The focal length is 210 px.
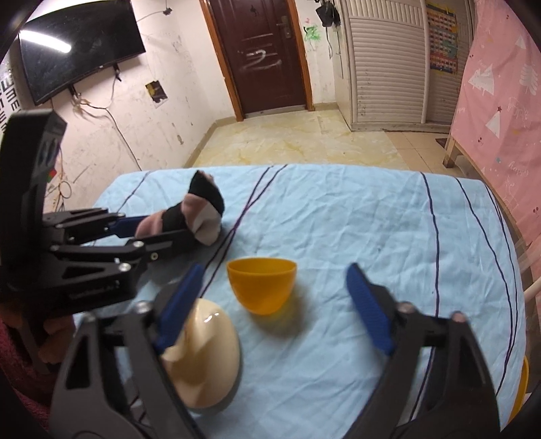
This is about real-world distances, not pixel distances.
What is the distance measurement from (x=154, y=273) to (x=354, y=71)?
1750 mm

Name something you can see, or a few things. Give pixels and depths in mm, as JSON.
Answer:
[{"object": "brown door", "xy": [264, 54], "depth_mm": 1707}, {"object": "orange half-shell cup", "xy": [261, 285], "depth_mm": 104}, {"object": "cream egg-shaped shell", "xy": [203, 358], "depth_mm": 94}]

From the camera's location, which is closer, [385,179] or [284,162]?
[385,179]

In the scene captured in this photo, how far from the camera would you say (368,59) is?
1.154 meters

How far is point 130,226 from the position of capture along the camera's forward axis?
151mm

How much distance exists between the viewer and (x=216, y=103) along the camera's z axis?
2.119m

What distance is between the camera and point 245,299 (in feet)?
0.358

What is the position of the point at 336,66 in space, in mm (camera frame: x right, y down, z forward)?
(582, -1355, 1516)

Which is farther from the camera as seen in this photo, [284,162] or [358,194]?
[284,162]

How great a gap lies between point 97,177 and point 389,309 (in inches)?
49.34

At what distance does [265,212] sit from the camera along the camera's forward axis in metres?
0.180

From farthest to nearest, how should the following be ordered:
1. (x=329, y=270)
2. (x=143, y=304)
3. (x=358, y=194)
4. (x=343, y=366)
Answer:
(x=358, y=194), (x=329, y=270), (x=343, y=366), (x=143, y=304)

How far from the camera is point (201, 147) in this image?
196.2cm

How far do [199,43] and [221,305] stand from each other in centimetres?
244.2

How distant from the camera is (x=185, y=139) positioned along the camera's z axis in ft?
5.602

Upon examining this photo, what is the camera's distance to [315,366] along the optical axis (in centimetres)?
9.4

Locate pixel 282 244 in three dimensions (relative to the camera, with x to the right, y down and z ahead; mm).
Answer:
(6, 24, 156)

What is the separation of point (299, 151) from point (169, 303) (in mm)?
1634
